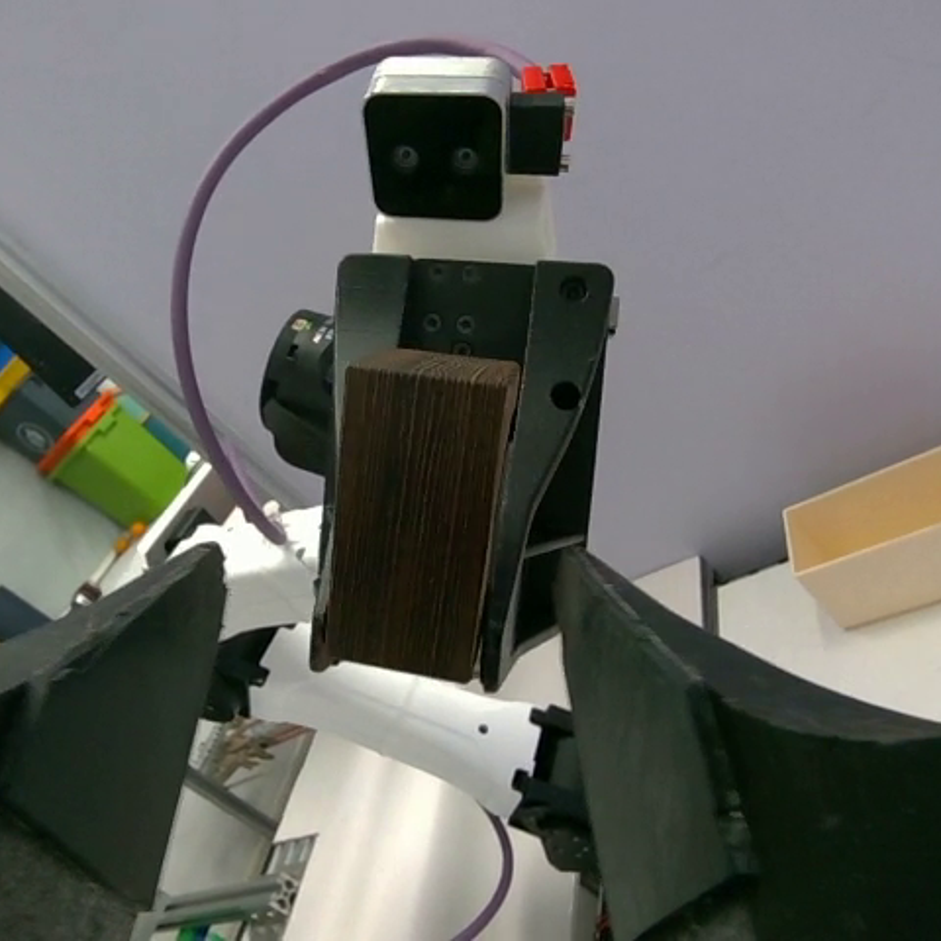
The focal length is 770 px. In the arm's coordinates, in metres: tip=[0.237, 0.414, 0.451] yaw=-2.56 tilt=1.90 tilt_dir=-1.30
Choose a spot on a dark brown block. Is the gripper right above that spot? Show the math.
Dark brown block: at (428, 416)
Spot straight below the gripper: (387, 562)
Offset right in the image ≈ 0.025 m
Offset up in the image ≈ 0.000 m
Image right, in the arm's axes = (cos(yaw), sin(yaw)) = (cos(-2.56), sin(-2.56)) = (-0.836, -0.549)
Image up, in the arm's axes = (-sin(yaw), cos(yaw)) = (0.549, -0.836)
Move = offset right · image right + offset up · image up = 0.025 · (-0.836, -0.549) + 0.000 · (0.549, -0.836) = (-0.021, -0.014) m
New position = tip + move = (0.237, 0.414) + (-0.021, -0.014) = (0.216, 0.400) m
Distance to move = √((-0.021)² + (-0.014)²) = 0.025 m
Lined up (within 0.02 m)? 0.025 ≥ 0.02, so no
